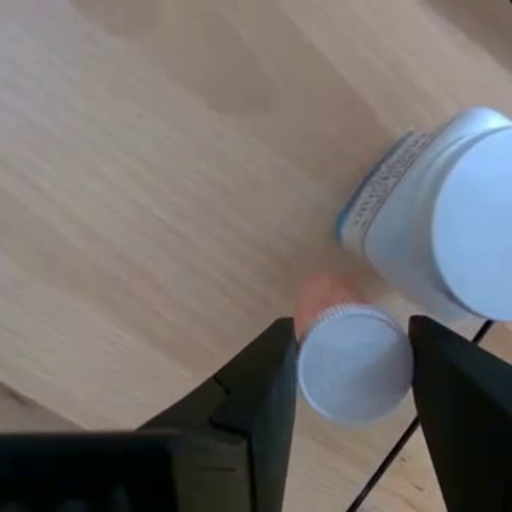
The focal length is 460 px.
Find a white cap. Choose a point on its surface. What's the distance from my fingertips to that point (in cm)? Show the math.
Where the fingertips would meet: pixel (359, 335), depth: about 10.9 cm
White cap: pixel (354, 364), depth: about 9.7 cm
Ahead = object depth - fingertip depth = 9.7 - 10.9 = -1.2 cm
Right of the fingertips: about -0.2 cm
Down from the fingertips: about 0.4 cm
Straight-line distance = sqrt(ahead^2 + right^2 + down^2) = sqrt((-1.2)^2 + (-0.2)^2 + 0.4^2) = 1.3 cm
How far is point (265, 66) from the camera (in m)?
0.16
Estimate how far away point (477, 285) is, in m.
0.09
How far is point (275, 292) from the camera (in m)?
0.17
